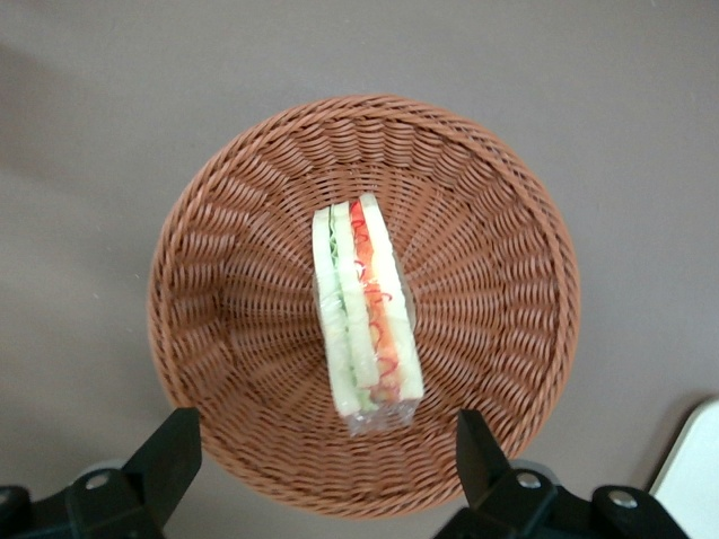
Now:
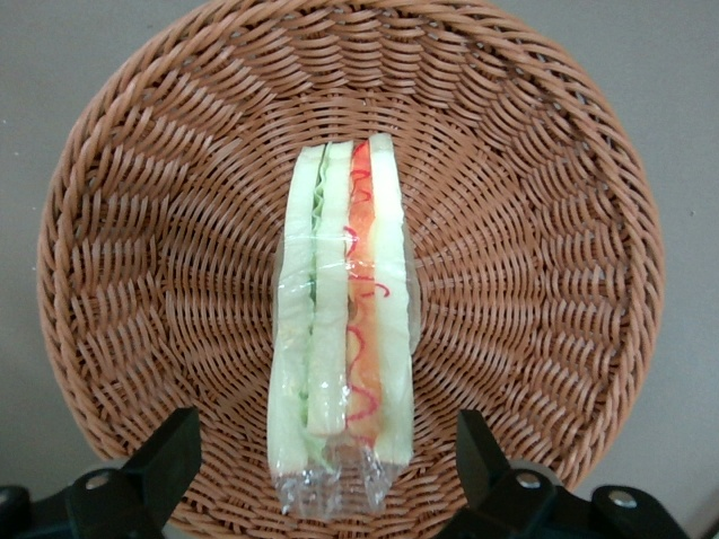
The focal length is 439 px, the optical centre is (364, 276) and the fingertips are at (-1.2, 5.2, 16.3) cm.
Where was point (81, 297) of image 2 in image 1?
[178, 340]
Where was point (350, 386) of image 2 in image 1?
[378, 357]
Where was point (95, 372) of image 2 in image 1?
[194, 393]
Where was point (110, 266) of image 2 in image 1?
[192, 316]
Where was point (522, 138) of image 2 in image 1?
[463, 179]
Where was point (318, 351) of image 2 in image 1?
[355, 339]
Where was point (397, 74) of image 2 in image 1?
[370, 151]
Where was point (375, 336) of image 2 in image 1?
[387, 325]
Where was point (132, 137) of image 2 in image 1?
[200, 225]
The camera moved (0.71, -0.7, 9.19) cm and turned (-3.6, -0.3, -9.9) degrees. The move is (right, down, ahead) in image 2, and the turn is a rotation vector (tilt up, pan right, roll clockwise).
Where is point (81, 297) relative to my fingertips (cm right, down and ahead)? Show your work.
In image 1: (178, 340)
Lens distortion: small
With the camera's turn undone = (178, 340) rotated by (3.6, 0.3, 9.9) degrees = (176, 280)
Parallax in x = 176 - 81 = 95 px
Pixels from centre = 176 - 364 = -188 px
Depth = (focal length * move right - pixels from centre * move ahead) / parallax = (439 * 0.71 - (-188) * 9.19) / 95 = (311.69 - (-1727.72)) / 95 = 2039.41 / 95 = 21.5 cm
Right of the camera = (x - centre x) * depth / focal length = (81 - 364) * 21.5 / 439 = -13.9 cm
Down from the camera = (y - centre y) * depth / focal length = (297 - 276) * 21.5 / 439 = 1.0 cm
Offset = (right, down, depth) - fingertips = (-13.9, 1.0, 21.5) - (-1.2, 5.2, 16.3) = (-12.7, -4.2, 5.2) cm
Between the fingers? no
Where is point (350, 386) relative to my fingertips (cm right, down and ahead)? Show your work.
In image 1: (378, 357)
Lens distortion: small
With the camera's turn undone = (378, 357) rotated by (3.6, 0.3, 9.9) degrees = (369, 330)
Parallax in y = 330 - 386 = -56 px
Pixels from centre = 330 - 276 = 54 px
Depth = (focal length * move down - pixels from centre * move ahead) / parallax = (439 * (-0.7) - 54 * 9.19) / (-56) = (-307.3 - 496.26) / (-56) = -803.56 / (-56) = 14.3 cm
Right of the camera = (x - centre x) * depth / focal length = (350 - 364) * 14.3 / 439 = -0.5 cm
Down from the camera = (y - centre y) * depth / focal length = (386 - 276) * 14.3 / 439 = 3.6 cm
Offset = (right, down, depth) - fingertips = (-0.5, 3.6, 14.3) - (-1.2, 5.2, 16.3) = (0.7, -1.6, -2.0) cm
Between the fingers? no
